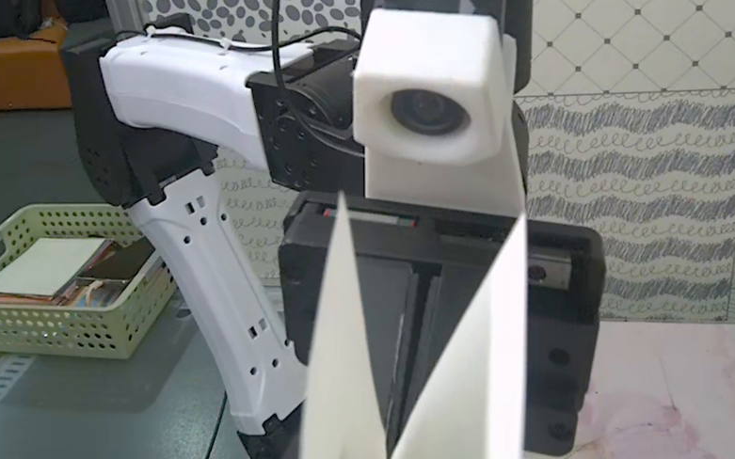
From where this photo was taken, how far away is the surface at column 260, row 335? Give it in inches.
21.5 inches
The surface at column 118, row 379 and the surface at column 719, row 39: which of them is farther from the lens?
the surface at column 118, row 379
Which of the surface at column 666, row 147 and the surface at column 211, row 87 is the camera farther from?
the surface at column 666, row 147
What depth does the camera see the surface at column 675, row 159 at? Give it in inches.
27.6 inches
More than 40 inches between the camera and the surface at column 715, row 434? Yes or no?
no
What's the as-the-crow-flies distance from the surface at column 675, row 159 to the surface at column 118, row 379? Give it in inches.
27.6 inches
